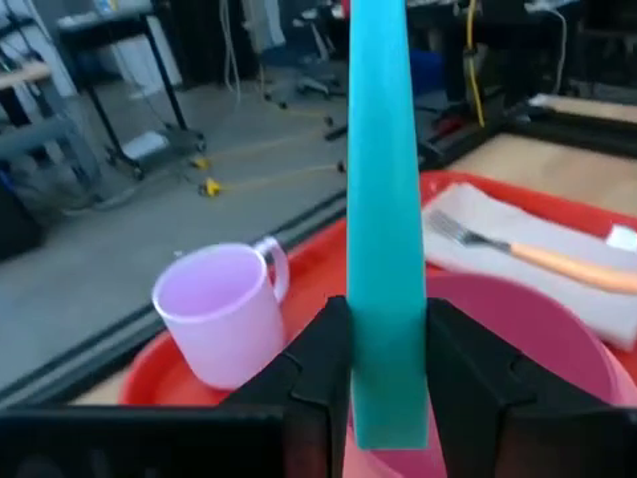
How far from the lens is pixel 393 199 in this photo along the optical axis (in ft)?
0.331

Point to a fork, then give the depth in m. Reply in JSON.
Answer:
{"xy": [538, 255], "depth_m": 0.398}

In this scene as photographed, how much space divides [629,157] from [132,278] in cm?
208.5

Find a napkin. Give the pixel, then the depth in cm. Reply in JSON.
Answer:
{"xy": [564, 287], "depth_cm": 35.9}

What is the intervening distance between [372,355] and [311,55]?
4.252 m

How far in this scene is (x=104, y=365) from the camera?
386 mm

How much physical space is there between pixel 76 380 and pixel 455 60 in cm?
277.5

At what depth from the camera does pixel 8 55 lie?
2.776 m

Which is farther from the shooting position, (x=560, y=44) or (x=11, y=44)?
(x=11, y=44)

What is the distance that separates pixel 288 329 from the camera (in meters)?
0.399

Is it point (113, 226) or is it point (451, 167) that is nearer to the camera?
point (451, 167)

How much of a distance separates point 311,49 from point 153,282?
2850mm

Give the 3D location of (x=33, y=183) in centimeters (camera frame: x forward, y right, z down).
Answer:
(317.5, -208.2, -40.3)

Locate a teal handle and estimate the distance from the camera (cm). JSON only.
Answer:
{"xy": [380, 199], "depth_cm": 10.1}

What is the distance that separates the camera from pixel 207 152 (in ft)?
11.059

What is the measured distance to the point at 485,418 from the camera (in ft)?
0.214

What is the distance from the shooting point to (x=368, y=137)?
103 millimetres

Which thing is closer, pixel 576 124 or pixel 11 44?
pixel 576 124

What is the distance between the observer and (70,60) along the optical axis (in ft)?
10.104

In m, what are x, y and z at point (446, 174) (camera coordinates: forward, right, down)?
(0.535, 0.161, -0.081)
